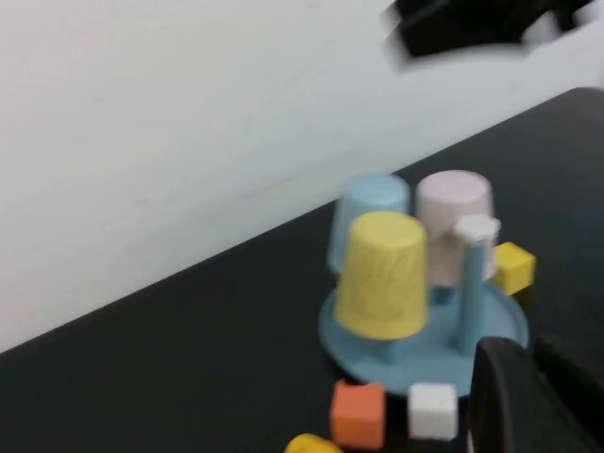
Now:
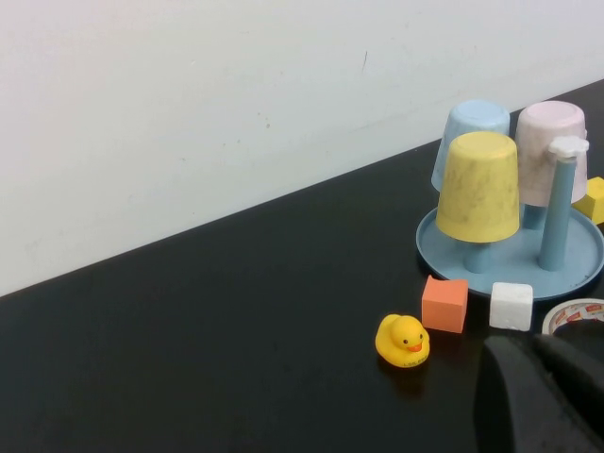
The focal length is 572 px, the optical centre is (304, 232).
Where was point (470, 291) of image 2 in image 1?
[386, 393]
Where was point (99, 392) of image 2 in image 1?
out of view
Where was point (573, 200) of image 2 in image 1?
[484, 279]
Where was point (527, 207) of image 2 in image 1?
[436, 286]
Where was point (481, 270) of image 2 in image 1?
[395, 360]
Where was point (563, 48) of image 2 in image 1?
[455, 101]
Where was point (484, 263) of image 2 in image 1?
[397, 353]
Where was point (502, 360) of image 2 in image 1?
on the gripper
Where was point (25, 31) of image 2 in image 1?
out of view
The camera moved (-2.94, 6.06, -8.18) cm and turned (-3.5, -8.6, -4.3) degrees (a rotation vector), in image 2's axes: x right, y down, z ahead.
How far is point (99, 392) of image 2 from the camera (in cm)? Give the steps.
Same point in image 1: out of view, so can't triangulate
Depth ~ 52.6 cm
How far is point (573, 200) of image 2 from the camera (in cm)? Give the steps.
Same point in image 1: (484, 279)
Lens distortion: small
Corrected for the turn = (484, 279) rotated by (3.5, 8.6, 4.3) degrees = (580, 263)
Shift in y = 263 - 200 = 63 px
Pixels from centre = 263 - 232 = 31 px
Depth = (focal length * move down - pixels from centre * move ahead) / shift = (572 * 6.06 - 31 * (-8.18)) / 63 = (3466.32 - (-253.58)) / 63 = 3719.9 / 63 = 59.0 cm
